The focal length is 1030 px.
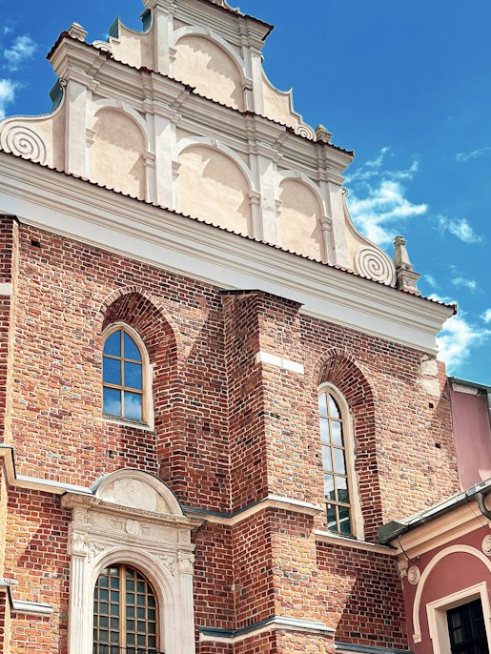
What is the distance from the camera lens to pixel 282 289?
60.4 ft

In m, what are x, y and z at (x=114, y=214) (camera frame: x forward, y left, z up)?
(16.42, 2.07, 1.78)

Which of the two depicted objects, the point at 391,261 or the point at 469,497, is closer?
the point at 469,497

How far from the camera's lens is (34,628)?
12.8 metres

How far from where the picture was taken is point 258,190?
62.5 feet

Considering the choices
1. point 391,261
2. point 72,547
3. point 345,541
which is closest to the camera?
point 72,547

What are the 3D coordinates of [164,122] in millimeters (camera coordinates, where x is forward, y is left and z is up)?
(18201, 1420, 3523)

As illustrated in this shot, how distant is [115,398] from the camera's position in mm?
15720

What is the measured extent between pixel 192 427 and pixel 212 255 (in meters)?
3.20

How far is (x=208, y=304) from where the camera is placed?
1712 centimetres

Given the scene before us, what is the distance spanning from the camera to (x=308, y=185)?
798 inches

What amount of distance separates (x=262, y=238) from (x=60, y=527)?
281 inches

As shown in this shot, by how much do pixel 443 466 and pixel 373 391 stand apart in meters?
2.02

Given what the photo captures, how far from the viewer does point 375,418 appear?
1836 centimetres

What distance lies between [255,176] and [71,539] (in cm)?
821

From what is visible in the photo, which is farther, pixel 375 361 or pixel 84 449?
pixel 375 361

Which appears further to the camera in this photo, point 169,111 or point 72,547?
point 169,111

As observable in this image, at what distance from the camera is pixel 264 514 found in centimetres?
1491

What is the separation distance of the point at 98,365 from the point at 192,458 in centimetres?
201

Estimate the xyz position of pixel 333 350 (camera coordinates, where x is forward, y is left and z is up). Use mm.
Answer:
(18522, -1551, -426)

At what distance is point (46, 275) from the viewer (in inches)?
598

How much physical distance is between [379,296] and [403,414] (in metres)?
2.25

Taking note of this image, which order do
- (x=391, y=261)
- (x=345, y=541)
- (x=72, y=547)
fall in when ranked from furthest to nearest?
(x=391, y=261) → (x=345, y=541) → (x=72, y=547)
